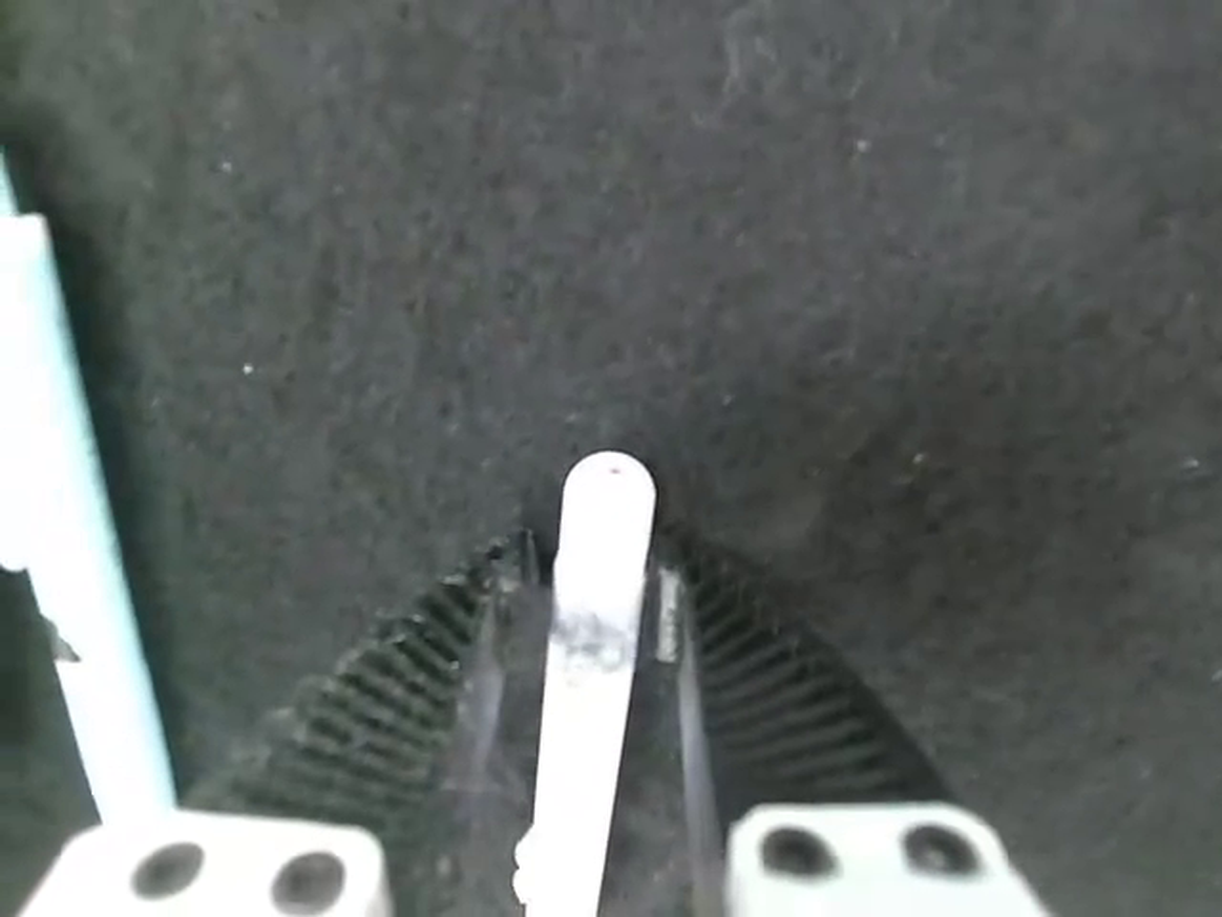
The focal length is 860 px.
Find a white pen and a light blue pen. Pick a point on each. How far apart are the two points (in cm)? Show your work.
White pen: at (596, 575), depth: about 11.6 cm
Light blue pen: at (58, 518), depth: about 11.6 cm
Difference across the image: about 7.2 cm
Depth difference = 11.6 - 11.6 = 0.0 cm
Total distance = sqrt(difference across the image^2 + depth difference^2) = sqrt(7.2^2 + 0.0^2) = 7.2 cm
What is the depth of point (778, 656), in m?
0.102
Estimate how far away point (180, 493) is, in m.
0.117
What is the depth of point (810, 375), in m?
0.099
